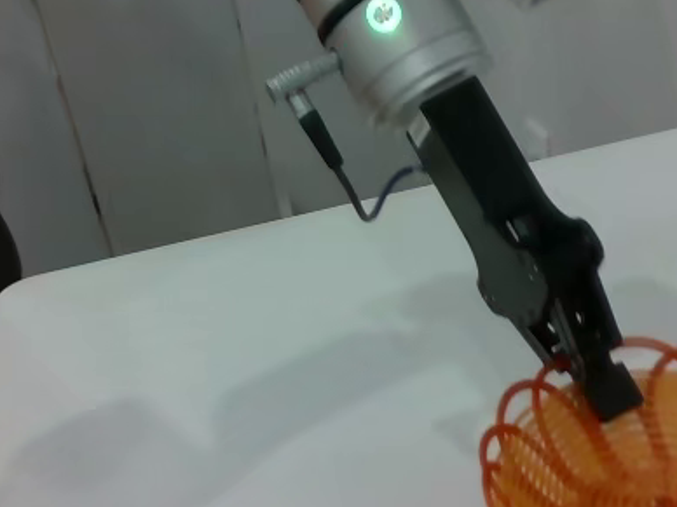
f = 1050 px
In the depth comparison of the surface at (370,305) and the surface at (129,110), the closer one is the surface at (370,305).
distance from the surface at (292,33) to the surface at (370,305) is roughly 143 cm
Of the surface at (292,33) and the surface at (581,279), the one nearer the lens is the surface at (581,279).
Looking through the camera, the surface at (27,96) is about 197 cm away.
